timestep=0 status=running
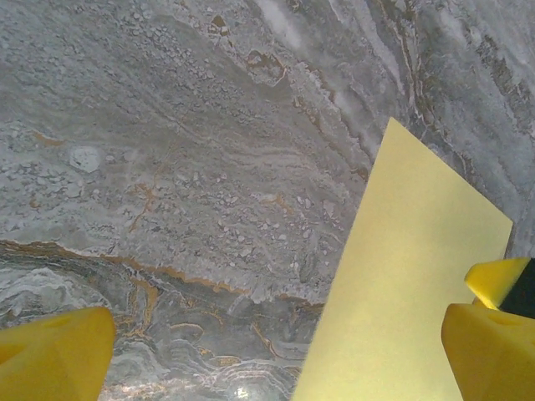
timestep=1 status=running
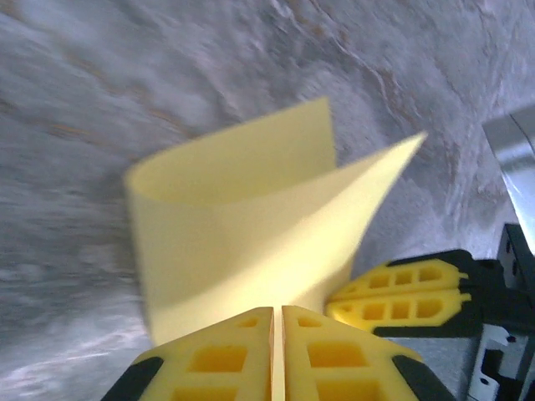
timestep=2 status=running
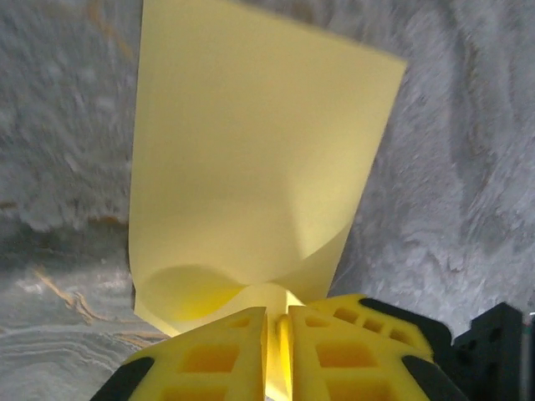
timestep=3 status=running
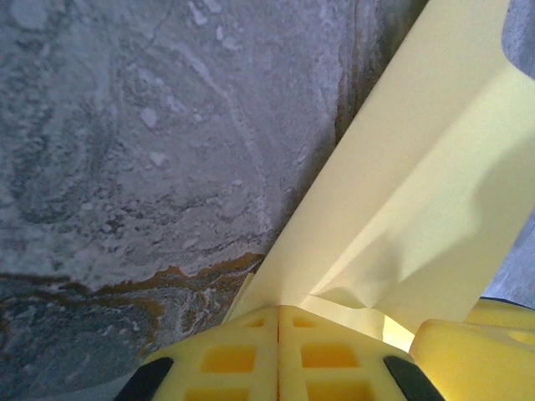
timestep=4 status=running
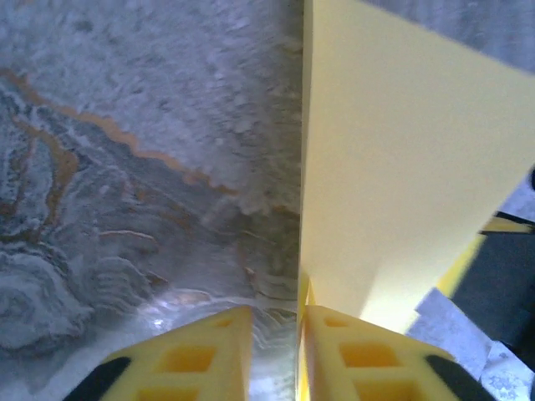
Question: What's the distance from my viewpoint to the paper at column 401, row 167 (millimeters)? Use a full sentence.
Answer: The distance from the camera to the paper at column 401, row 167 comes out to 147 millimeters.

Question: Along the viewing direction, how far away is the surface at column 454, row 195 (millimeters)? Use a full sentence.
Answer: The distance from the camera to the surface at column 454, row 195 comes out to 165 millimeters.

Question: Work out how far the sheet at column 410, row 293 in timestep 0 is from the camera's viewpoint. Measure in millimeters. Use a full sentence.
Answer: The estimated depth of the sheet at column 410, row 293 in timestep 0 from the camera is 237 millimeters.

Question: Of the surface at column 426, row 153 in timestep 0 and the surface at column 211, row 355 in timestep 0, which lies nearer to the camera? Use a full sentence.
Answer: Between the surface at column 211, row 355 in timestep 0 and the surface at column 426, row 153 in timestep 0, the nearer to the camera turns out to be the surface at column 211, row 355 in timestep 0.

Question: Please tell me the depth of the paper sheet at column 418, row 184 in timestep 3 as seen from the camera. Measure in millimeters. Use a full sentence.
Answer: The paper sheet at column 418, row 184 in timestep 3 sits 102 millimeters from the camera.

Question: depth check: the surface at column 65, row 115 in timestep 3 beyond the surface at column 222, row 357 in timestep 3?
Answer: No.

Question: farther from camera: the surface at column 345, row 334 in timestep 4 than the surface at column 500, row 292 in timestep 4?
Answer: No.

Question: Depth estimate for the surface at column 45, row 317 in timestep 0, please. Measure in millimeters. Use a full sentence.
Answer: The camera sees the surface at column 45, row 317 in timestep 0 at a depth of 124 millimeters.

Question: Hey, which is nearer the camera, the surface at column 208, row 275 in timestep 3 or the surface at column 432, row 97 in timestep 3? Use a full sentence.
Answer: In the comparison between the surface at column 208, row 275 in timestep 3 and the surface at column 432, row 97 in timestep 3, the closer to the camera is the surface at column 208, row 275 in timestep 3.

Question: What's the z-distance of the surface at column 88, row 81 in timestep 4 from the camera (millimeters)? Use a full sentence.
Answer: The z-distance from the camera to the surface at column 88, row 81 in timestep 4 is 69 millimeters.

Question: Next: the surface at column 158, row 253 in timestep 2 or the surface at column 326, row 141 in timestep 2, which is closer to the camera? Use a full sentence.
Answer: For the surface at column 158, row 253 in timestep 2 versus the surface at column 326, row 141 in timestep 2, closer to the camera is the surface at column 158, row 253 in timestep 2.

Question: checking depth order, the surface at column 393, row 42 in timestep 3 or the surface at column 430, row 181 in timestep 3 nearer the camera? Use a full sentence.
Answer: Between the surface at column 393, row 42 in timestep 3 and the surface at column 430, row 181 in timestep 3, the lens is nearest to the surface at column 393, row 42 in timestep 3.

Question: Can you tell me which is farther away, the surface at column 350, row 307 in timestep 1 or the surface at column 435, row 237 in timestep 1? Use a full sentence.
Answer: Given the surface at column 350, row 307 in timestep 1 and the surface at column 435, row 237 in timestep 1, the farther one from the lens is the surface at column 435, row 237 in timestep 1.

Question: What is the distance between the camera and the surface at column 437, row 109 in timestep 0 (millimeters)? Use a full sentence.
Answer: The camera depth at the surface at column 437, row 109 in timestep 0 is 239 millimeters.

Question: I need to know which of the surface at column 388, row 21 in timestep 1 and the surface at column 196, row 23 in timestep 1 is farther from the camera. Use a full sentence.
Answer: Of the surface at column 388, row 21 in timestep 1 and the surface at column 196, row 23 in timestep 1, the one sitting further away is the surface at column 388, row 21 in timestep 1.

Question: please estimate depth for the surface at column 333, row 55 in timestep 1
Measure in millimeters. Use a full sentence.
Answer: The surface at column 333, row 55 in timestep 1 sits 136 millimeters from the camera.

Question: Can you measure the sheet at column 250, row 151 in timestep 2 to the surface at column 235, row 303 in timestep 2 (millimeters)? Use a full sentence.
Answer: A string stretched from the sheet at column 250, row 151 in timestep 2 to the surface at column 235, row 303 in timestep 2 would measure 61 millimeters.

